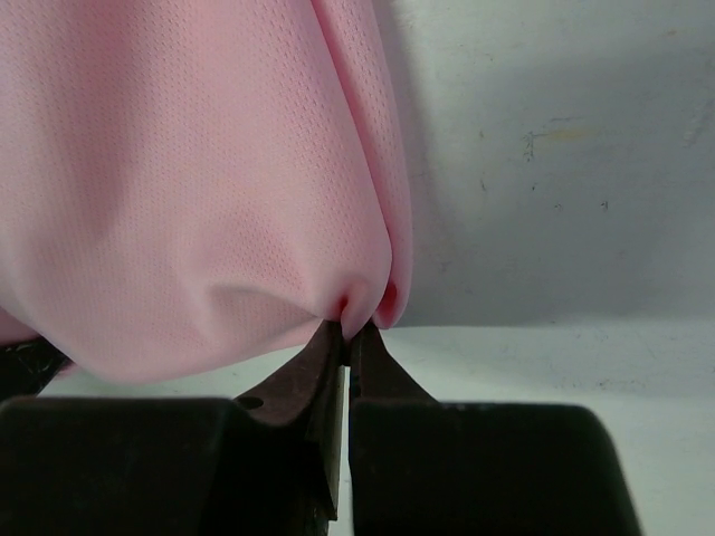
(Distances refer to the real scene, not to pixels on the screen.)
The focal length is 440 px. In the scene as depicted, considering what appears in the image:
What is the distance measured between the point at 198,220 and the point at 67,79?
46mm

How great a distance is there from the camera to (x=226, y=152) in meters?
0.112

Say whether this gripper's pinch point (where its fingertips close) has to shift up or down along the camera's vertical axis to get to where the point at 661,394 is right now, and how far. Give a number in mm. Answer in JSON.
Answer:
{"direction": "down", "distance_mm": 23}

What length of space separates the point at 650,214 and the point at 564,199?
0.063 feet

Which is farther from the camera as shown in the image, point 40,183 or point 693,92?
point 40,183

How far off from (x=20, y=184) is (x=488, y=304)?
0.144 metres

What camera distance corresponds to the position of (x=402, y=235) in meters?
0.117

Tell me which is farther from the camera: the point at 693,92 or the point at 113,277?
the point at 113,277

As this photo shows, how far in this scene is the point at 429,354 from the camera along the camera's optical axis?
15.3 centimetres

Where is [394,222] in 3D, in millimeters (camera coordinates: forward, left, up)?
(114, -7, 11)

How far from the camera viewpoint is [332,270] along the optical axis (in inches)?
4.68

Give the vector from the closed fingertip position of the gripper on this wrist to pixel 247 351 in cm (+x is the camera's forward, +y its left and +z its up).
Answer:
(1.1, 3.8, -1.3)

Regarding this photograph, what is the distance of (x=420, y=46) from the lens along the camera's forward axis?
0.288 ft

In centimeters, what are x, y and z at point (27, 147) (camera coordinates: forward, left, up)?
(12.1, 9.4, 3.3)

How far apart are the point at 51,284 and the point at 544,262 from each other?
167 mm

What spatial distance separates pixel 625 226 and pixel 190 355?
0.151 metres

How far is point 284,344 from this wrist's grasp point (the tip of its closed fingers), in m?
0.028

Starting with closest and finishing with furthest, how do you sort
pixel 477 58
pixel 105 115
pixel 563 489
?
pixel 563 489 → pixel 477 58 → pixel 105 115

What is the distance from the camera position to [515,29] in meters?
0.082

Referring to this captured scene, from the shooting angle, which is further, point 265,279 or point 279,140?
point 265,279

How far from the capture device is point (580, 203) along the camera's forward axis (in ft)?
0.334

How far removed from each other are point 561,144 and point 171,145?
0.096m

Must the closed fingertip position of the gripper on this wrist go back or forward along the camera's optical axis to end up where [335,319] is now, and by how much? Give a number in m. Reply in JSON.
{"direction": "back", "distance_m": 0.019}

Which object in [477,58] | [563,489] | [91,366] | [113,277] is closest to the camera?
[563,489]

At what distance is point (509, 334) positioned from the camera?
0.137 metres

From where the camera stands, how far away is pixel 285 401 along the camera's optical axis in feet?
0.244

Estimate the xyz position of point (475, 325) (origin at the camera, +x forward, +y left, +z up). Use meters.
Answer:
(0.138, -0.034, -0.019)
